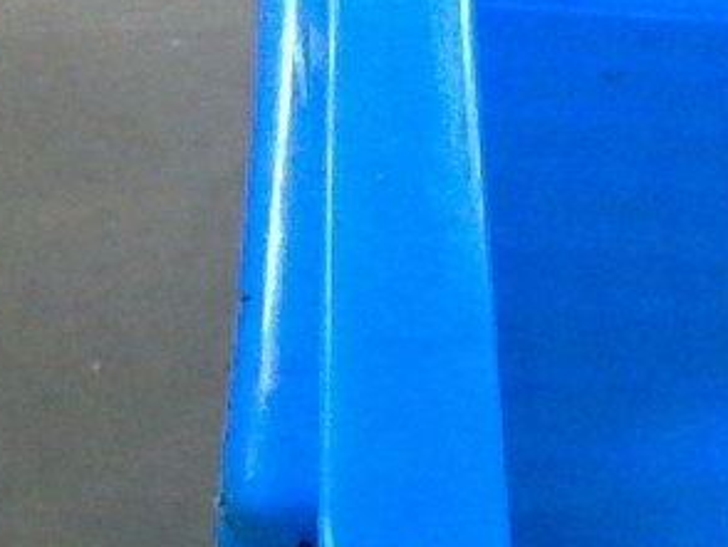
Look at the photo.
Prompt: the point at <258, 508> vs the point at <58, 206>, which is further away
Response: The point at <58, 206>

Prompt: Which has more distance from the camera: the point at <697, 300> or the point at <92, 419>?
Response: The point at <92, 419>

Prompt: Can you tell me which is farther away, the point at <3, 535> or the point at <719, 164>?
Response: The point at <3, 535>

